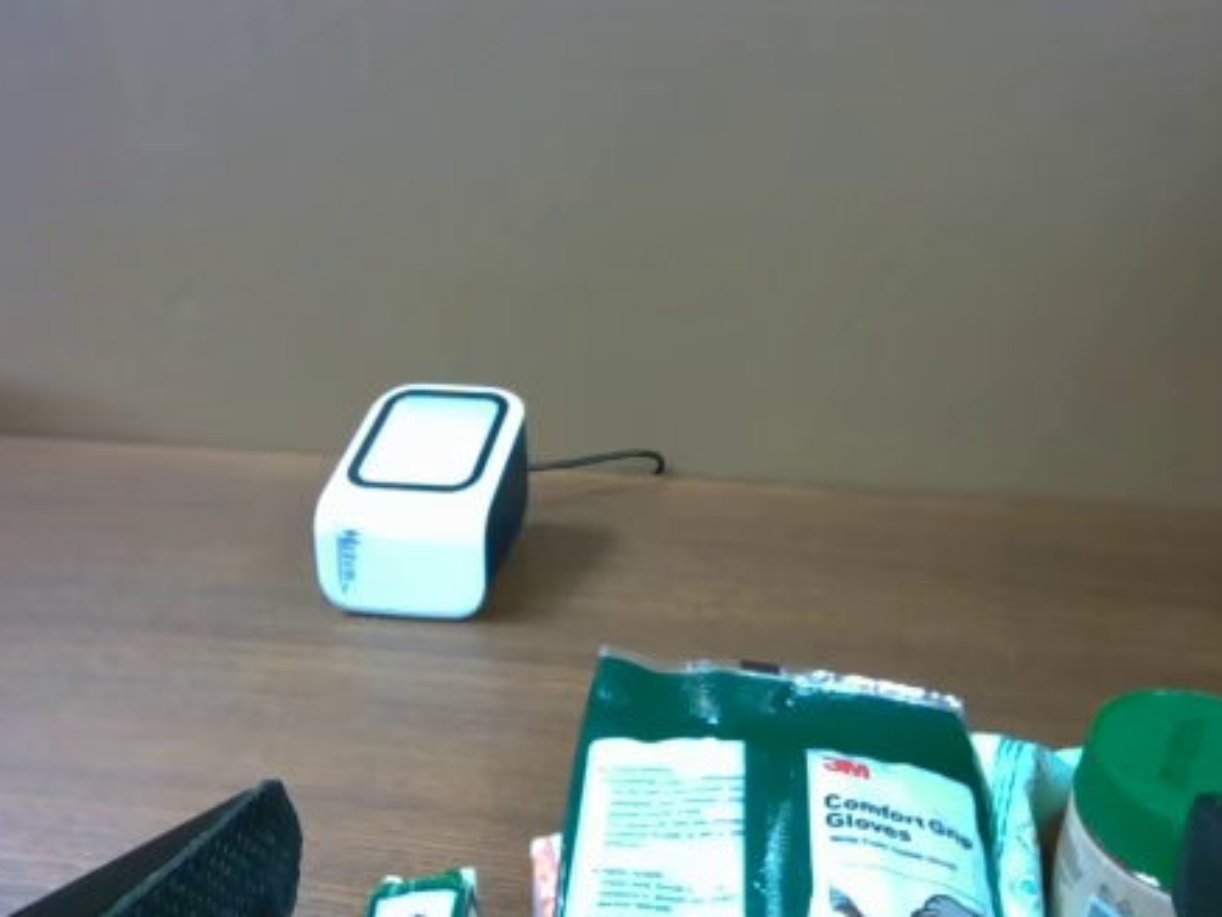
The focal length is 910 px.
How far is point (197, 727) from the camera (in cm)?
38.8
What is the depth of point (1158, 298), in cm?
56.1
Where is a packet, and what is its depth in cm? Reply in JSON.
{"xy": [780, 881], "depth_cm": 25.6}
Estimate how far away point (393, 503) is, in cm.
45.4
